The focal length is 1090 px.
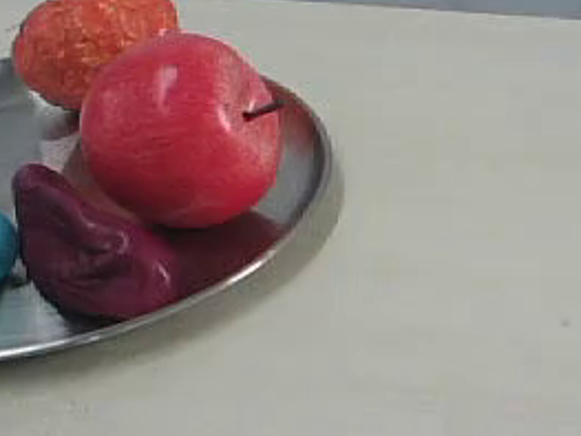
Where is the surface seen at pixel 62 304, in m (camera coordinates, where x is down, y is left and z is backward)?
(0.034, 0.087, -0.437)

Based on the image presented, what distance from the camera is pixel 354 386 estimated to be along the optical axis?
395 millimetres

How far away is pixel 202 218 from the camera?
462 millimetres

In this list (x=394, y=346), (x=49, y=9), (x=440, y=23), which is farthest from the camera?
(x=440, y=23)

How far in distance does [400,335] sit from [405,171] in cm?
12.6

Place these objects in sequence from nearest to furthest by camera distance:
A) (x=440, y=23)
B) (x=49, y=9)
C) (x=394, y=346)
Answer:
1. (x=394, y=346)
2. (x=49, y=9)
3. (x=440, y=23)

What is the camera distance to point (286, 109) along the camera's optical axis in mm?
555

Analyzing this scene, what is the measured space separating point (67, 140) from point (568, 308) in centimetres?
27.0

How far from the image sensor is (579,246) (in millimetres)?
459

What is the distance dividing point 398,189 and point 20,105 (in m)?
0.21

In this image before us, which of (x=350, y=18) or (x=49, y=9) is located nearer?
(x=49, y=9)

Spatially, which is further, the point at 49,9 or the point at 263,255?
the point at 49,9

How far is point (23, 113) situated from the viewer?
0.59 metres

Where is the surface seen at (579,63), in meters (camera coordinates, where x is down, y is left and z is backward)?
(-0.089, -0.166, -0.613)

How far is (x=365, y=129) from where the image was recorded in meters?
0.56

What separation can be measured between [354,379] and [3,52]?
1.204 ft

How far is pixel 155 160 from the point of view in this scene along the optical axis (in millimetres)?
443

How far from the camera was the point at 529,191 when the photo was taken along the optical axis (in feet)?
1.64

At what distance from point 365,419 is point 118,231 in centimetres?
12.2

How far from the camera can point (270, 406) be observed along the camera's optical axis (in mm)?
391

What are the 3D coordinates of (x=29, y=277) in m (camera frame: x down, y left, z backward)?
(0.024, 0.104, -0.457)
